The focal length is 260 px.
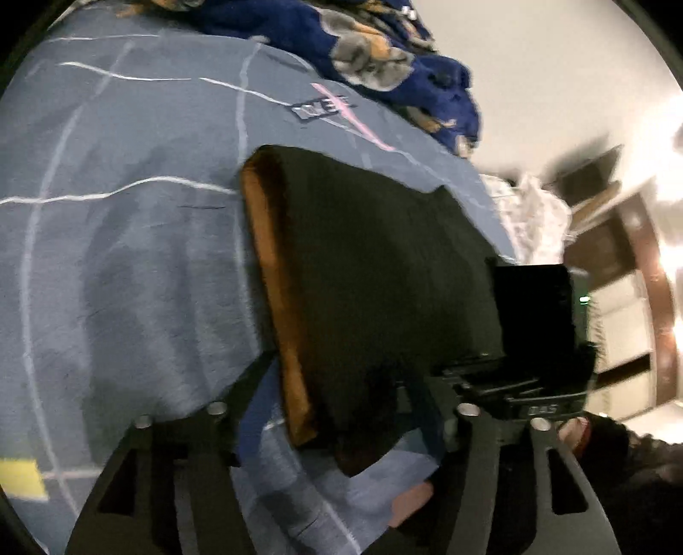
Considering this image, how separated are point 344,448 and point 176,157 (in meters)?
0.181

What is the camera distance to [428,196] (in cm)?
28.8

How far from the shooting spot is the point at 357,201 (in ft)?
0.510

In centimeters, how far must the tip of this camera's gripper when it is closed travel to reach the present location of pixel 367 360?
1.3

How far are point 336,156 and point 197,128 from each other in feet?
0.409

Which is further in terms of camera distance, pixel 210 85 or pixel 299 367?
pixel 210 85

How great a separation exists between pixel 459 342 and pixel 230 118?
9.93 inches

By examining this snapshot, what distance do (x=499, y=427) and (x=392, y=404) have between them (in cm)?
6.9

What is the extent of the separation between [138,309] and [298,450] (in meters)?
0.098

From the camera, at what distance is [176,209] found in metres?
0.110

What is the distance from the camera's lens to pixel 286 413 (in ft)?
0.370

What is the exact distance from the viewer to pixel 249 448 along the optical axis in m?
0.070

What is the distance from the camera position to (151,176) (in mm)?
104

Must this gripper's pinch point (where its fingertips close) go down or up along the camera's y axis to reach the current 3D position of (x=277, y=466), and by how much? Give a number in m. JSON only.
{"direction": "down", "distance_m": 0.049}

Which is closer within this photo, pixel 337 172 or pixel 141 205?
pixel 141 205

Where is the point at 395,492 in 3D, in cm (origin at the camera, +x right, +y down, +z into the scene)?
(3.5, 13.6, 13.4)

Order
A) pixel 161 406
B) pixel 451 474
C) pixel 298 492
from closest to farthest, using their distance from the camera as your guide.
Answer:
pixel 451 474
pixel 161 406
pixel 298 492

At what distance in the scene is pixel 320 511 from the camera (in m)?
0.102

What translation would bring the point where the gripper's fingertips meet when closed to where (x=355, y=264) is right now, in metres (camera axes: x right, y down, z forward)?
(0.007, -0.047, 0.010)

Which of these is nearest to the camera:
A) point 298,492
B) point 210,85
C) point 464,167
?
point 298,492

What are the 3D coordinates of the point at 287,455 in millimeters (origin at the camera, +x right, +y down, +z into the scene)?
(-27, 80, 106)

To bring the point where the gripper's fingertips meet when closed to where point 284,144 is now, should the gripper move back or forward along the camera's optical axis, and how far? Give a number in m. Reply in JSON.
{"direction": "forward", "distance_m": 0.048}

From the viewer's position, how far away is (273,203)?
0.415 feet

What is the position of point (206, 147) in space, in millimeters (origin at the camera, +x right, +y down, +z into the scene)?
(-86, -88, 132)

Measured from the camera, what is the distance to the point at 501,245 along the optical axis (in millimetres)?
553

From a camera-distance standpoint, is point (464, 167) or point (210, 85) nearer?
point (210, 85)

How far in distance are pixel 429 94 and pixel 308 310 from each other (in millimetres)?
455
